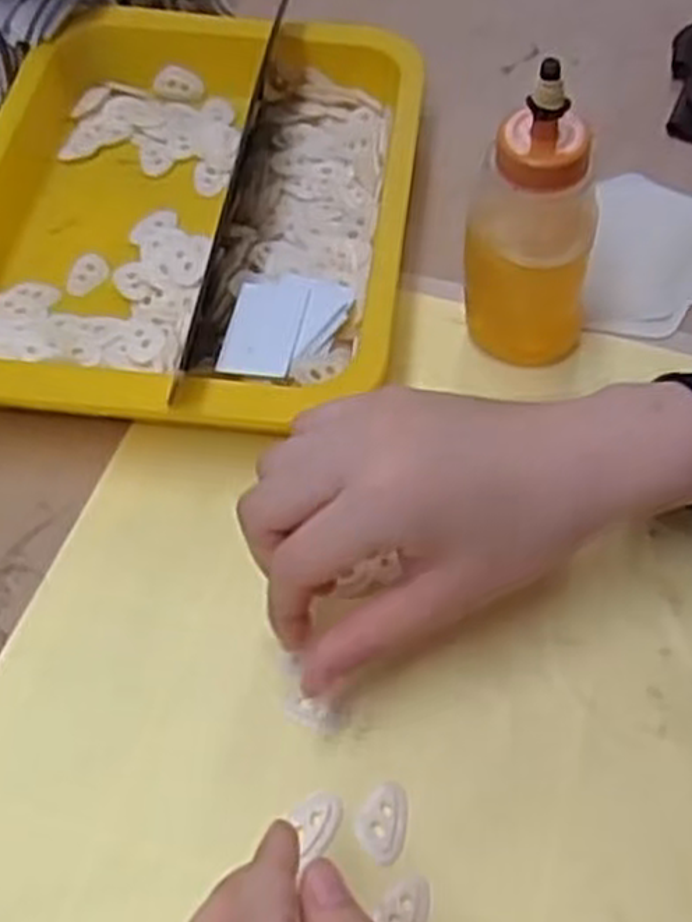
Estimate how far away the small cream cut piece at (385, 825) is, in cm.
35.1
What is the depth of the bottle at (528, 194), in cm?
42.6
